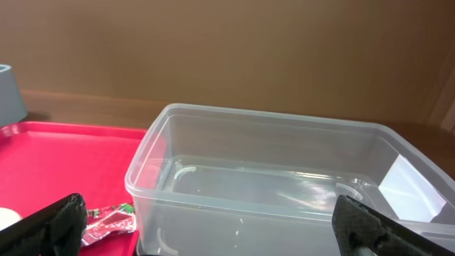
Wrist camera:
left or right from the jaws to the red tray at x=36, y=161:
left
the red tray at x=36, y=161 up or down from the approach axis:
down
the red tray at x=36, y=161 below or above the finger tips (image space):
above
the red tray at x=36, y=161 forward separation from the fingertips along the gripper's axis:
0.249 m
